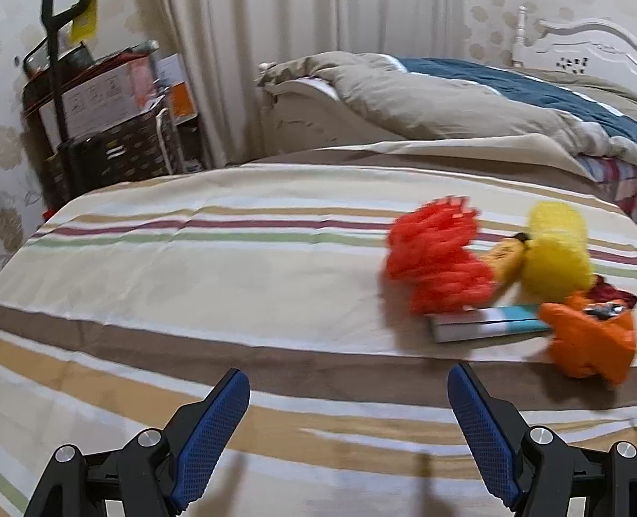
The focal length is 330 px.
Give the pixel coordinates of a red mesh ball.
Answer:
(437, 263)

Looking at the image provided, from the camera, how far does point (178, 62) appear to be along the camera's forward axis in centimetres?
127.8

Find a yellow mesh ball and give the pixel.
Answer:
[556, 252]

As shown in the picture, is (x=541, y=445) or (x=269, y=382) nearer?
(x=541, y=445)

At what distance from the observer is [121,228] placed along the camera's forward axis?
11.50 inches

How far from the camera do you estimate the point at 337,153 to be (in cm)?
37.4

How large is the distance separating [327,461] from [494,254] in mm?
155

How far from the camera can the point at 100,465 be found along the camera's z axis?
0.202 ft

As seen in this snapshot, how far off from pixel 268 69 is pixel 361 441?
4.951 feet

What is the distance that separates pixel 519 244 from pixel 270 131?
5.242ft

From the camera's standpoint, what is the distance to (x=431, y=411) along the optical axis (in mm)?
133

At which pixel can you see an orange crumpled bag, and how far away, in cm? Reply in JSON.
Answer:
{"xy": [591, 337], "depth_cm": 11.7}

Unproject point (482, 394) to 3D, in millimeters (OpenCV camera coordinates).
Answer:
(50, 41, 84)

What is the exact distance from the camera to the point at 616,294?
0.152 meters

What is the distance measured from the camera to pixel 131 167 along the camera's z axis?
0.876 m

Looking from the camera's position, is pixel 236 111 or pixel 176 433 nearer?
pixel 176 433

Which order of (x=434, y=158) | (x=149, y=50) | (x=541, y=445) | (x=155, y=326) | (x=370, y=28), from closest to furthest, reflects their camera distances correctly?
(x=541, y=445)
(x=155, y=326)
(x=434, y=158)
(x=149, y=50)
(x=370, y=28)

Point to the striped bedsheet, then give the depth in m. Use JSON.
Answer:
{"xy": [184, 302], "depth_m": 0.202}

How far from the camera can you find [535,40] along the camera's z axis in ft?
5.394

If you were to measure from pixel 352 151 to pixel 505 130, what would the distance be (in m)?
0.236

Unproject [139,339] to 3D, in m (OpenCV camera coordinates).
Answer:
(-0.114, 0.048, 0.180)
